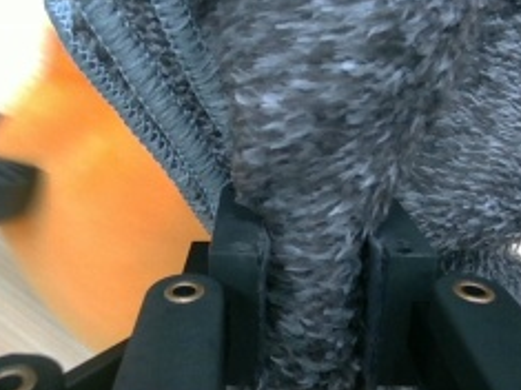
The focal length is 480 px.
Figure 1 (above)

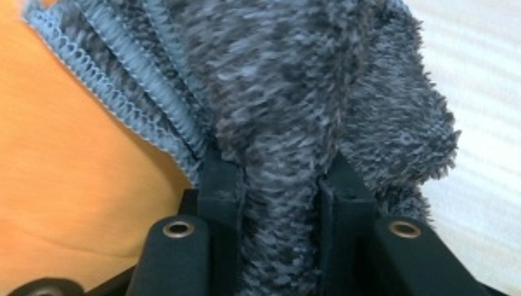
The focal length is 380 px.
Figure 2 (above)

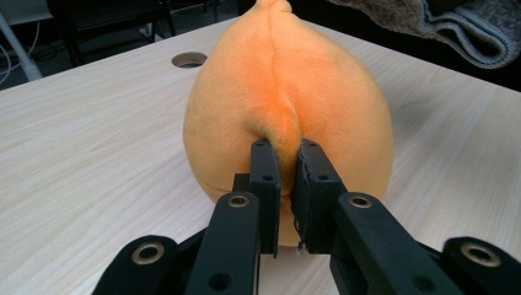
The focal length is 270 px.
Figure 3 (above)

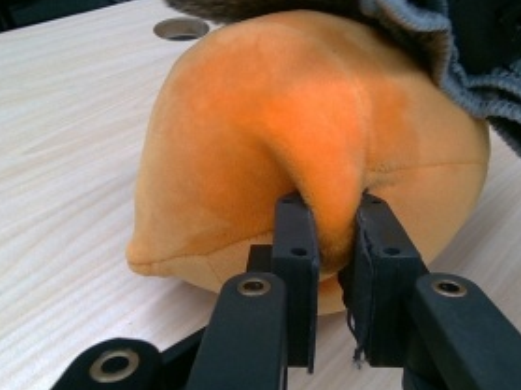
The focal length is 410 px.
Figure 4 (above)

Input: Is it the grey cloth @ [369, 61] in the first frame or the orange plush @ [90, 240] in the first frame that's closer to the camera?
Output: the grey cloth
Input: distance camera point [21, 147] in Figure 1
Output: about 5 inches
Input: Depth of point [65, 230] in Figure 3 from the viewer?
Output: about 7 inches
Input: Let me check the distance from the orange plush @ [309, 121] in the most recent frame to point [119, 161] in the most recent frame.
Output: about 7 inches
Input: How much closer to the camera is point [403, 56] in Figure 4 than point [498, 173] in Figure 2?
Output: 3 inches
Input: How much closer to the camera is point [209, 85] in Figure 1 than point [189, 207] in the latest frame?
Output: 1 inch
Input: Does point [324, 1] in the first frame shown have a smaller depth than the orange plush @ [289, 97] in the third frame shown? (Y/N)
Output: Y
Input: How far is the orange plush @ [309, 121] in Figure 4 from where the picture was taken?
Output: about 3 inches
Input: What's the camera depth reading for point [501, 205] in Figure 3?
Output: about 8 inches
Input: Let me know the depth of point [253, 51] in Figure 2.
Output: about 3 inches
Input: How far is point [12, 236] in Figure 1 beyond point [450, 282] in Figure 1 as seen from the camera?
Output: about 3 inches
